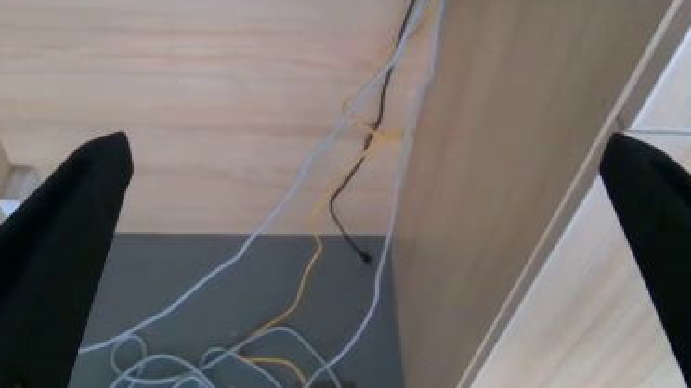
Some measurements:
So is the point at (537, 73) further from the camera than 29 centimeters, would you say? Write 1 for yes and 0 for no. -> 1
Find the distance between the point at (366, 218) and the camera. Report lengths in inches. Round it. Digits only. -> 51
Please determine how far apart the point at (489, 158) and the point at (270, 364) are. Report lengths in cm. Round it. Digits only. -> 65
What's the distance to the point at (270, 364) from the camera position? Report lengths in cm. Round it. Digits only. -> 117
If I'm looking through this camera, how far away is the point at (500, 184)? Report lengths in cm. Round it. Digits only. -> 68
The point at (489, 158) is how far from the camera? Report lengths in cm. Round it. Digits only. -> 71
